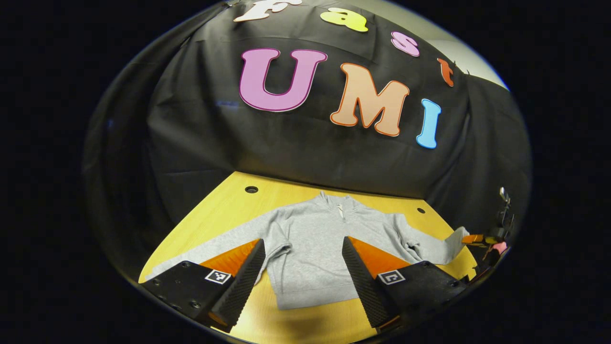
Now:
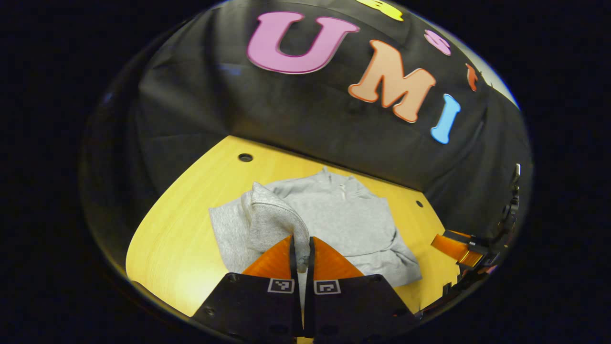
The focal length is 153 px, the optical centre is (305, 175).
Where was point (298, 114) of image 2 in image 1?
[291, 147]
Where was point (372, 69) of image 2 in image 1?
[346, 94]
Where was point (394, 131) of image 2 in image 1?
[380, 147]
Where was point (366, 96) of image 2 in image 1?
[347, 121]
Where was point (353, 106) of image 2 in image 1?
[338, 132]
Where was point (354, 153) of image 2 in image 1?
[348, 174]
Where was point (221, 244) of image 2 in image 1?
hidden
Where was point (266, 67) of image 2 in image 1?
[258, 107]
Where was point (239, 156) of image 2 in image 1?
[246, 189]
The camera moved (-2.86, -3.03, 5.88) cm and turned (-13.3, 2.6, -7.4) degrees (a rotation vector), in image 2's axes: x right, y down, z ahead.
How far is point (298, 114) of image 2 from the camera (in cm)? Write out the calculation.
Match in image 1: (291, 147)
Lens distortion: too large to triangulate
Depth by eye ≈ 48.0 cm
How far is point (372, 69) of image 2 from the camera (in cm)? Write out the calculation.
Match in image 1: (346, 94)
Lens distortion: too large to triangulate
Depth by eye ≈ 33.8 cm
